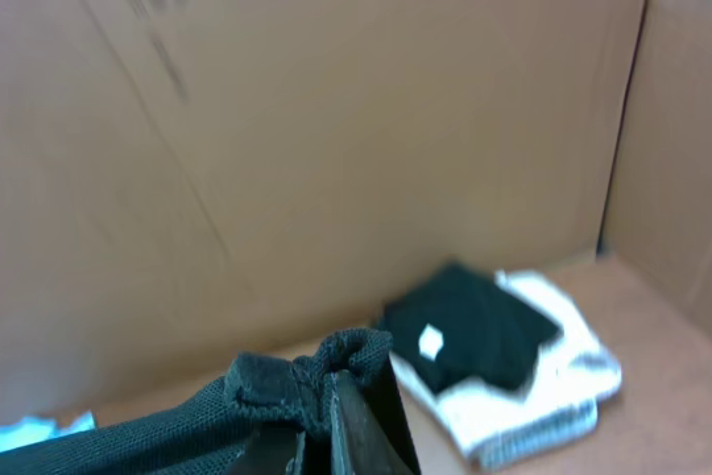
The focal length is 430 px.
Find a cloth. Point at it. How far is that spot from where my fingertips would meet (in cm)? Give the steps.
Where the fingertips would meet: at (317, 392), depth ≈ 9.5 cm
Cloth: at (458, 316), depth ≈ 64.4 cm
Forward = object depth - fingertip depth = 64.4 - 9.5 = 54.9 cm
Right of the fingertips ≈ 21.2 cm
Down from the fingertips ≈ 8.7 cm
Straight-line distance = √(forward² + right² + down²) = √(54.9² + 21.2² + 8.7²) = 59.5 cm
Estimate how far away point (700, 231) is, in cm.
61.2
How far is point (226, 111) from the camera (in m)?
0.541
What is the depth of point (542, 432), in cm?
57.8
